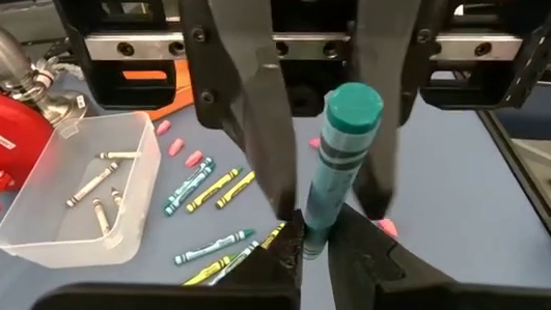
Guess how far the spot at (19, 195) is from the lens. 13.8 inches
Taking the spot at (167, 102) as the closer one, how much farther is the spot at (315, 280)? 6.8 inches
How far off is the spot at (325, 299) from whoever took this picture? 12.5 inches
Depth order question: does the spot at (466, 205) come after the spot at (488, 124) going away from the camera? No
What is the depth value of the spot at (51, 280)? 14.0 inches
